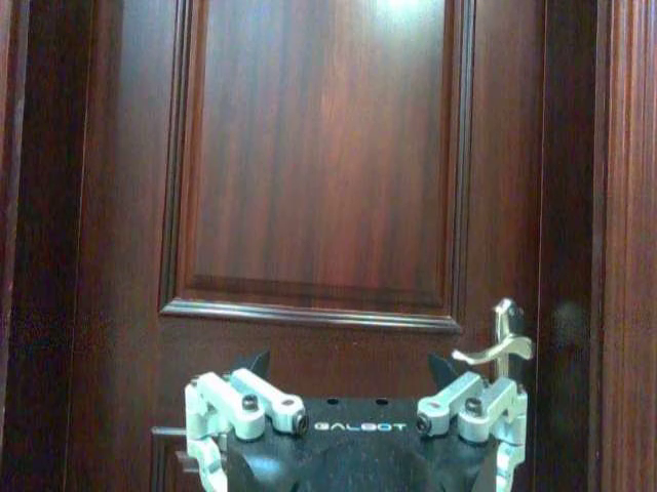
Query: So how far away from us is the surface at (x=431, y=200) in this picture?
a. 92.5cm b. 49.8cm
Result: b.
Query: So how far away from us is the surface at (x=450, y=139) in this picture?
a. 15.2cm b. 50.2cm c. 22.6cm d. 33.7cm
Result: b.
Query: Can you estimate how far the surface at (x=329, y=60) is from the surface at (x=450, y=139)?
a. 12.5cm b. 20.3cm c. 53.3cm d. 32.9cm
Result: b.
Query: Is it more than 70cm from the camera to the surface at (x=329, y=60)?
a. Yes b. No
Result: b.
